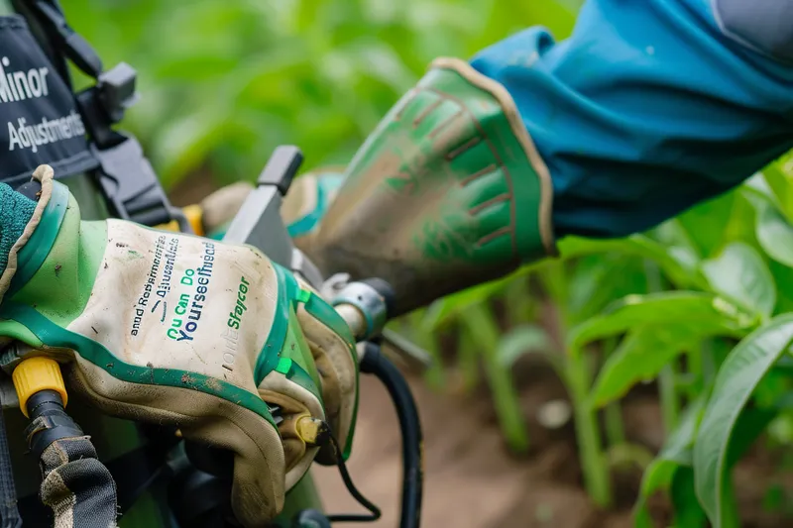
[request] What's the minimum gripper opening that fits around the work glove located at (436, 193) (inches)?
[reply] 5.7
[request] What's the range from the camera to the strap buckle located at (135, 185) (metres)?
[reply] 1.003
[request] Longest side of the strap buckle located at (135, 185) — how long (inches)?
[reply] 3.5
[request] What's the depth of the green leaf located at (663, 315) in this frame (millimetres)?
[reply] 1185
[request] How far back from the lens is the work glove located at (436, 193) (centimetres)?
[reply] 107.8
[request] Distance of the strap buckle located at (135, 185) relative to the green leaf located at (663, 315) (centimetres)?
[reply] 45.4
